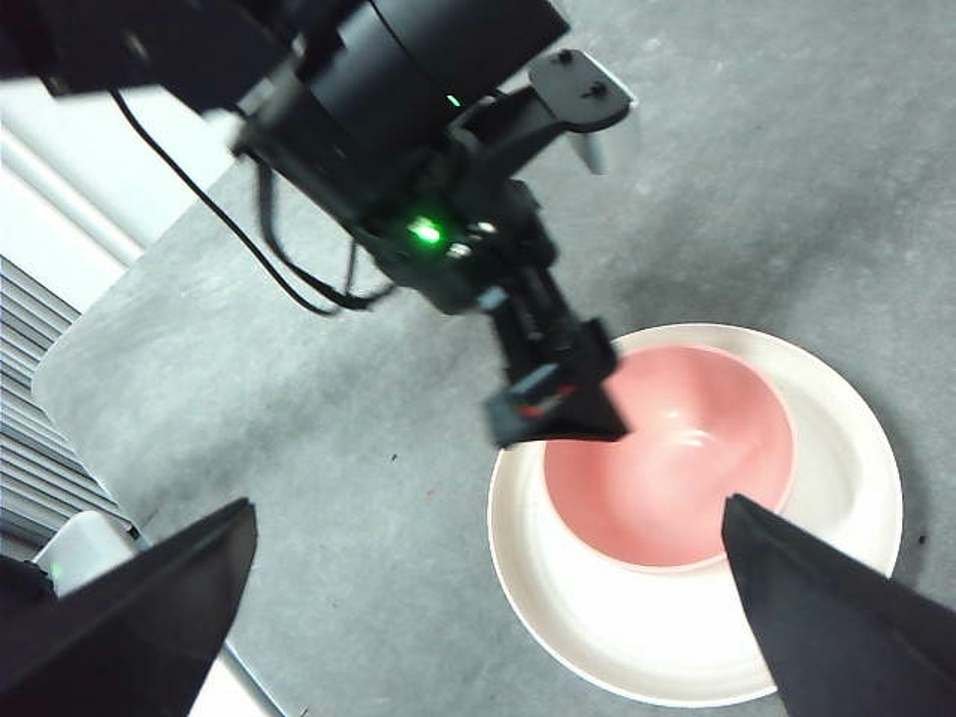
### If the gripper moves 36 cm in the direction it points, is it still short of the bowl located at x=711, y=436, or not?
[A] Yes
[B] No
B

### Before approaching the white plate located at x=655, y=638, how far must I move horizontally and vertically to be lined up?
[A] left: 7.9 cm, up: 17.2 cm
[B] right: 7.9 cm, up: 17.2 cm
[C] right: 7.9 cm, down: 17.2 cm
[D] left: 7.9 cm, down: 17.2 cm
C

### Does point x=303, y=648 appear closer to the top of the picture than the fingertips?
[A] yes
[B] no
B

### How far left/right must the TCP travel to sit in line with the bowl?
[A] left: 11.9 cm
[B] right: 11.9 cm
B

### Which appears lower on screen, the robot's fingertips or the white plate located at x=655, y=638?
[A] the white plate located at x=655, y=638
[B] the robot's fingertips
A

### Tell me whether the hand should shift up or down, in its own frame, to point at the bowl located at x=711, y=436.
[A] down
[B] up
A

